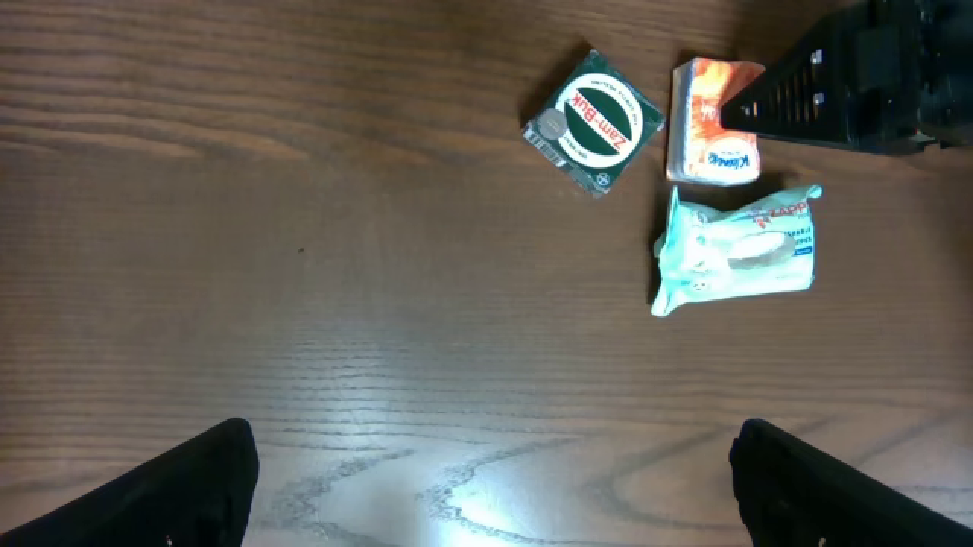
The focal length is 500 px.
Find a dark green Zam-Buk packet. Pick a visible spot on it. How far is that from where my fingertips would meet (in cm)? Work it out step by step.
Where the fingertips would meet: at (485, 448), depth ≈ 9.5 cm
Dark green Zam-Buk packet: at (589, 131), depth ≈ 29.7 cm
Forward = object depth − fingertip depth = 29.7 − 9.5 = 20.2 cm
Right of the fingertips ≈ 6.0 cm
Down from the fingertips ≈ -12.0 cm
Straight-line distance = √(forward² + right² + down²) = √(20.2² + 6.0² + (-12.0)²) = 24.2 cm
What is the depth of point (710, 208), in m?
0.30
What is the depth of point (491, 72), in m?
0.31
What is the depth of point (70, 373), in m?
0.28
